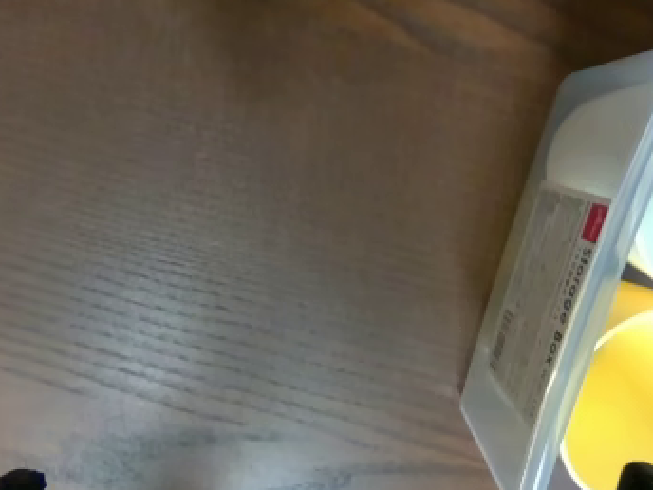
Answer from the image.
The photo places the spot at (x=185, y=325) at a depth of 11 inches.
The estimated depth of the spot at (x=342, y=137) from the camera is 10 inches.
Seen from the camera, the spot at (x=44, y=420) lies at a depth of 11 inches.
The distance from the camera to the spot at (x=519, y=73) comes out to 10 inches.
The spot at (x=141, y=395) sits 11 inches from the camera.
